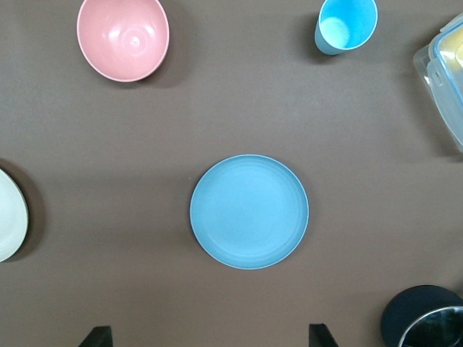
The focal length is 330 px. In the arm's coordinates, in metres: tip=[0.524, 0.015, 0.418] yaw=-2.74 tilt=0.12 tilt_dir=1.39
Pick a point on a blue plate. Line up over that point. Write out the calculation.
Blue plate: pixel (250, 202)
Going straight down, the gripper lands at: (240, 191)
Offset right in the image ≈ 0.016 m
Offset up in the image ≈ -0.020 m
Image right, in the arm's axes = (cos(yaw), sin(yaw)) = (cos(-2.74), sin(-2.74)) = (-0.920, -0.391)
Image up, in the arm's axes = (-sin(yaw), cos(yaw)) = (0.391, -0.920)
Move = offset right × image right + offset up × image up = 0.016 × (-0.920, -0.391) + (-0.020) × (0.391, -0.920) = (-0.023, 0.012) m
Goal = tip + move = (0.524, 0.015) + (-0.023, 0.012) = (0.501, 0.027) m
Length of the move = √((-0.023)² + 0.012²) = 0.026 m
Lined up before the move (within 0.02 m)? 0.026 ≥ 0.02, so no
